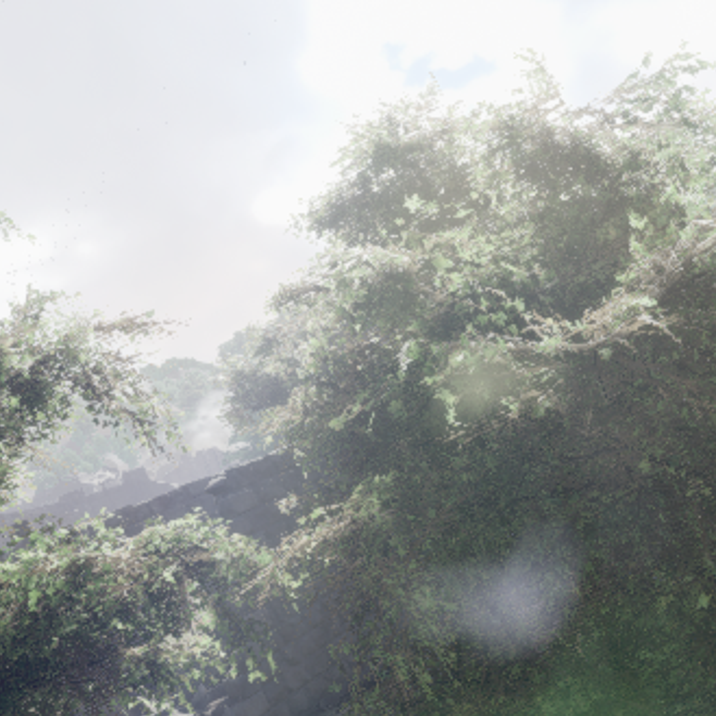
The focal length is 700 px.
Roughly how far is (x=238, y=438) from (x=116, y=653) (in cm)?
4873

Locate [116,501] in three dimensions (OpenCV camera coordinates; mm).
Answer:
(-18123, 11803, 57450)

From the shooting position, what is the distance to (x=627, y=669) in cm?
482

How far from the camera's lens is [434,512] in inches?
142

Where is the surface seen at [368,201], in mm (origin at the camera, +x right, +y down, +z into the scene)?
(247, -1952, 9839)

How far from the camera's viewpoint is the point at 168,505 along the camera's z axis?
17904 mm

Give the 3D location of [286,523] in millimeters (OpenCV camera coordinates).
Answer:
(-1274, 3203, 13209)

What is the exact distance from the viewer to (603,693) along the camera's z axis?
4.54 meters

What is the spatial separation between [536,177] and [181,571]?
3.53m

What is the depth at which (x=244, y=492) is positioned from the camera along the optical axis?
12.9 meters

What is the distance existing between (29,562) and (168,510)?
46.4ft

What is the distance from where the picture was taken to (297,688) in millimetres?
12176

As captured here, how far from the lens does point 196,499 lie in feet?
60.3

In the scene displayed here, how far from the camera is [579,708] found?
451 cm

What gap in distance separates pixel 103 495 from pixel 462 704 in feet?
185

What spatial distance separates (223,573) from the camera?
4.76 meters
